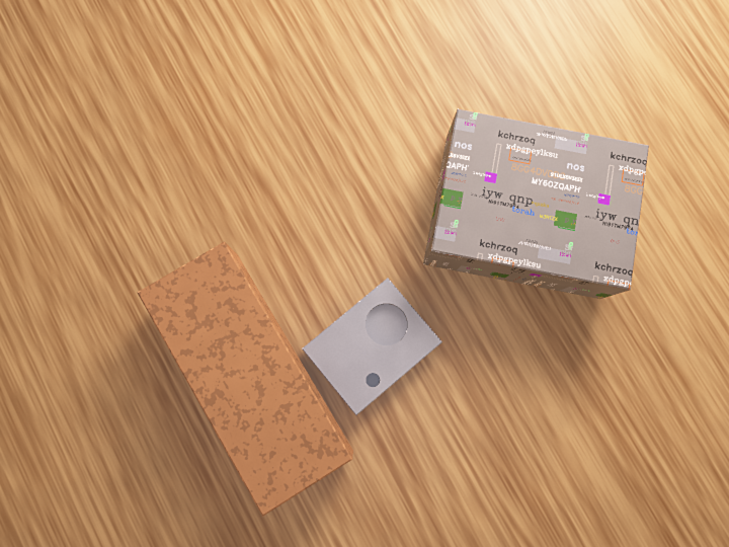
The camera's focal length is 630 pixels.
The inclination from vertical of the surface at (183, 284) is 90 degrees.
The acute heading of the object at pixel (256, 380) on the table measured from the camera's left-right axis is 59 degrees.
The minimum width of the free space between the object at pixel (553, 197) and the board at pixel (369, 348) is 2.3 centimetres.
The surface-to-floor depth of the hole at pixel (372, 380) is 0.7 centimetres.
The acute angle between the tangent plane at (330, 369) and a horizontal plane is 0 degrees.
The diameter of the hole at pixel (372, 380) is 0.8 centimetres.
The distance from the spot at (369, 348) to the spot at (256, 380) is 6.8 centimetres.
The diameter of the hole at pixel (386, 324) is 2.4 centimetres.
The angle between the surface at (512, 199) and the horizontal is 0 degrees.
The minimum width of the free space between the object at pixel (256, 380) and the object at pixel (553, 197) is 9.2 centimetres.
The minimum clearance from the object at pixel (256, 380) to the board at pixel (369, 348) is 0.5 centimetres.
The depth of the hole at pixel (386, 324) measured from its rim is 0.4 centimetres.
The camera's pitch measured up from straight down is 9 degrees.
